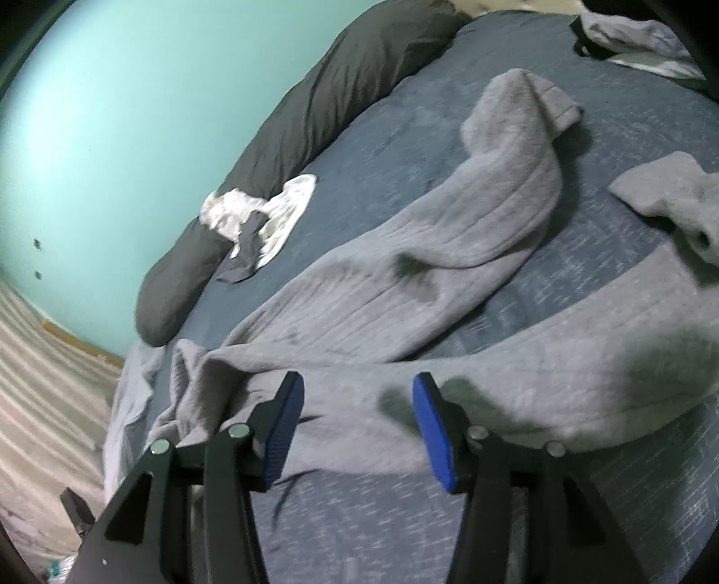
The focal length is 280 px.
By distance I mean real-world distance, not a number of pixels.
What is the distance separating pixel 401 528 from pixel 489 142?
26.7 cm

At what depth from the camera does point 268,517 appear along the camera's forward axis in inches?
8.49

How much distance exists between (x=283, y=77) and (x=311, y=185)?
0.599 m

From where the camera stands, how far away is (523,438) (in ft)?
0.353

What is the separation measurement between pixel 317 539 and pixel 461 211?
28.4 cm

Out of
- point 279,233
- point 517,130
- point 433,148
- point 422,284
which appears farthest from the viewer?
point 279,233

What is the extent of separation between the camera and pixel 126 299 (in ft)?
3.989

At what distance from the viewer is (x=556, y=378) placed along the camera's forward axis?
106 mm

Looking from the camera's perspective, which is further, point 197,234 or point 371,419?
point 197,234

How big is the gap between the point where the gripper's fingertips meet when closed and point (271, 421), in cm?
5.6

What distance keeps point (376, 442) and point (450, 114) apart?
17.76 inches

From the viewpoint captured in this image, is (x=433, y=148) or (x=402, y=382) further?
(x=433, y=148)

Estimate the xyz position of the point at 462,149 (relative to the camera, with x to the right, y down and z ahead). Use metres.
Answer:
(0.127, -0.195, 0.281)

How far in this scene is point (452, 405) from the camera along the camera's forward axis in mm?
90

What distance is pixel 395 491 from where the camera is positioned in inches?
6.41

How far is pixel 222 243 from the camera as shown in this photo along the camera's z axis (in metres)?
0.836

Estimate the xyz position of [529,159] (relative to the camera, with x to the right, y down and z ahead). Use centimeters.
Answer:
(10.5, -9.2, 12.8)

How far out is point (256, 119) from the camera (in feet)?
2.712

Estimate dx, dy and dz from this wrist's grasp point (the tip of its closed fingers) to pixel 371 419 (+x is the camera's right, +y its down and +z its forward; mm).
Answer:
(7, 32, 30)

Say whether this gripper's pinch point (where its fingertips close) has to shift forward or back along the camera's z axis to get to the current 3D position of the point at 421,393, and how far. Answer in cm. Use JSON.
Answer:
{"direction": "back", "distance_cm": 2.7}

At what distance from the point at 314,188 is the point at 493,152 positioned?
20.78 inches

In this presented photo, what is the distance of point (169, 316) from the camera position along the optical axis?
0.944m

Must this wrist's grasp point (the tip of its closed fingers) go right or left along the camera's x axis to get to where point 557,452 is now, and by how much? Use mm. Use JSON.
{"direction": "right", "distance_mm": 59}

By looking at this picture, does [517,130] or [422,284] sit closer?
[517,130]

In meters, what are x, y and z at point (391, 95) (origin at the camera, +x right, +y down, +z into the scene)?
(0.090, -0.590, 0.593)

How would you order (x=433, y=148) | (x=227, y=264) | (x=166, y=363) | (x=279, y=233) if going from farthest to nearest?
(x=166, y=363)
(x=227, y=264)
(x=279, y=233)
(x=433, y=148)

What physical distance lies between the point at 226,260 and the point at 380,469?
0.874 meters
